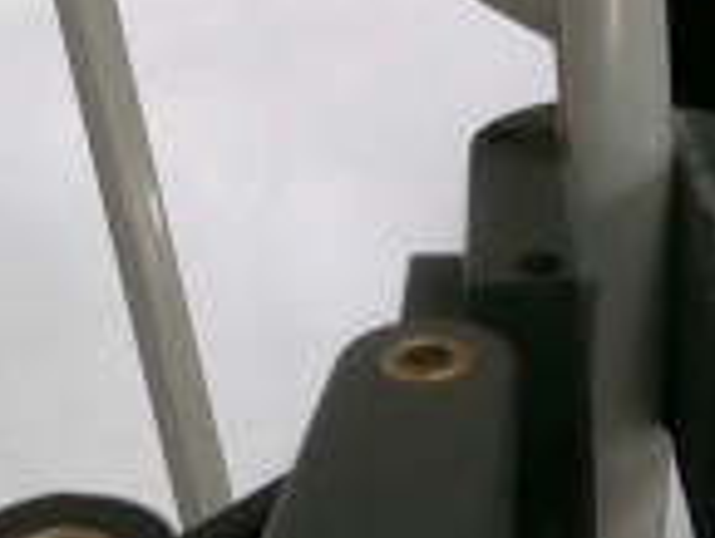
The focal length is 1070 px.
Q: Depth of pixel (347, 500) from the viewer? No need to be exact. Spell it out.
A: Seven centimetres.
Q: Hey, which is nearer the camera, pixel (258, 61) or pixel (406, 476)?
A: Pixel (406, 476).
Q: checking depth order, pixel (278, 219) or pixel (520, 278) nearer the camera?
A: Pixel (520, 278).
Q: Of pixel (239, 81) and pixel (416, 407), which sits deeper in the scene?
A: Pixel (239, 81).
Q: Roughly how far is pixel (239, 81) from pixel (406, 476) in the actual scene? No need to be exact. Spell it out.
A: Thirty-four centimetres.
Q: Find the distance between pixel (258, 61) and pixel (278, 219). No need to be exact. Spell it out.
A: Eight centimetres.
